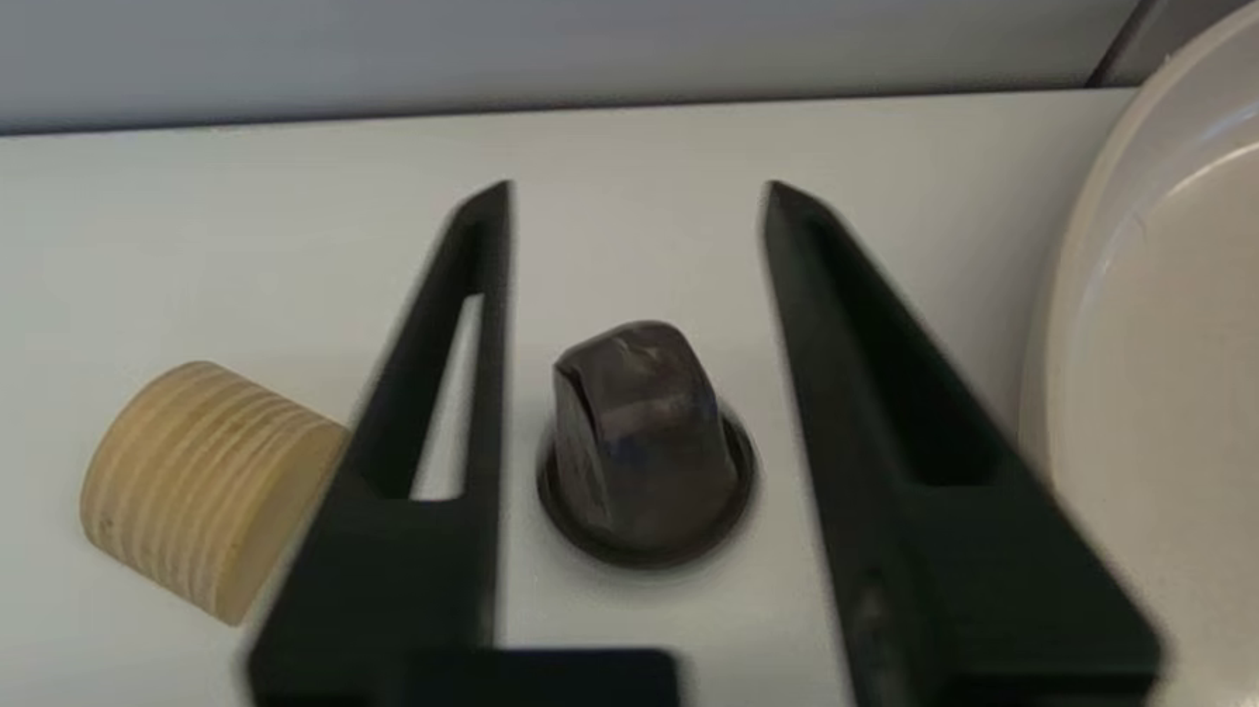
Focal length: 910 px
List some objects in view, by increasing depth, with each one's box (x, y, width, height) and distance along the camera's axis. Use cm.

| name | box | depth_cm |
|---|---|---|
| dark metallic knob | [539, 322, 216, 246] | 14.3 |
| ridged wooden cylinder | [80, 361, 269, 264] | 14.9 |

